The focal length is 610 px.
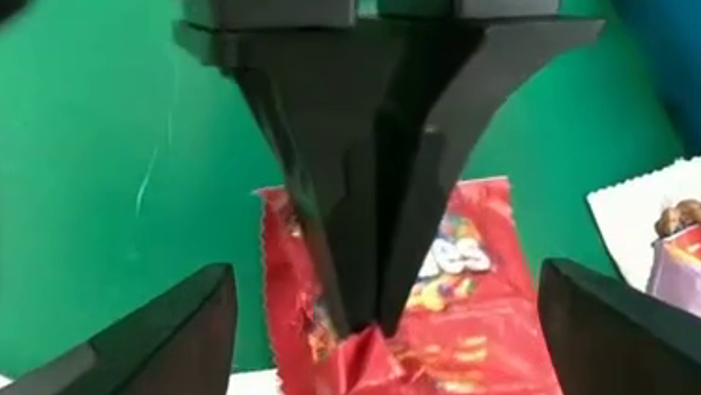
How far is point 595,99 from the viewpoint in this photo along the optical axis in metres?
0.23

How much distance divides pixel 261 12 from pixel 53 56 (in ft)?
0.44

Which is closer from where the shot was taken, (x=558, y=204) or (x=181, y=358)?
(x=181, y=358)

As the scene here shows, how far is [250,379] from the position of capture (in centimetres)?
16.1

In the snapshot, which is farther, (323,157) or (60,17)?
(60,17)

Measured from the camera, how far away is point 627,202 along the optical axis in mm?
206

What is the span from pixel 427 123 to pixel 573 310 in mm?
42

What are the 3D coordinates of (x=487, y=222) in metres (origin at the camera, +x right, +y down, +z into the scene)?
(0.038, 0.007, 0.173)

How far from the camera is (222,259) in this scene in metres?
0.18

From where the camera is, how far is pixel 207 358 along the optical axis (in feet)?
0.29

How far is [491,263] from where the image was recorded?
0.17 m

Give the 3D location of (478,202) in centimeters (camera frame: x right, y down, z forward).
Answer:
(3.6, 0.1, 17.5)

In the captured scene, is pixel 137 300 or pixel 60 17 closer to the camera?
pixel 137 300

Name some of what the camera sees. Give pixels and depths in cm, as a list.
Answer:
- pack (480, 325): 15.5 cm

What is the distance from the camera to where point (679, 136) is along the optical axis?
0.737 ft

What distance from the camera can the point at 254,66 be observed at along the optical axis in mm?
97

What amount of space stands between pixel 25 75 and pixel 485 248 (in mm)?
152

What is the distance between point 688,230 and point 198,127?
0.521 feet
